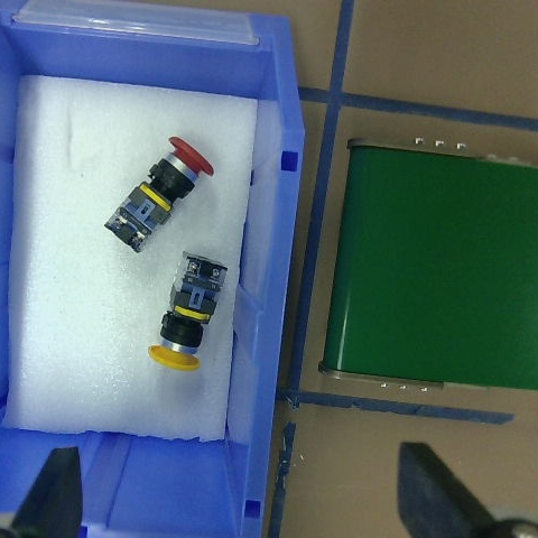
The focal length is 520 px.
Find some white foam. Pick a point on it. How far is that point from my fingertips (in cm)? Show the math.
Where the fingertips would meet: pixel (235, 457), depth ~ 16.0 cm
White foam: pixel (87, 297), depth ~ 38.5 cm
Ahead = object depth - fingertip depth = 38.5 - 16.0 = 22.5 cm
Right of the fingertips ~ -9.1 cm
Down from the fingertips ~ -3.8 cm
Total distance = sqrt(ahead**2 + right**2 + down**2) = sqrt(22.5**2 + (-9.1)**2 + (-3.8)**2) = 24.6 cm
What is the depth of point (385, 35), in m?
0.401
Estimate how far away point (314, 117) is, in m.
0.406
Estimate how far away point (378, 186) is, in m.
0.343
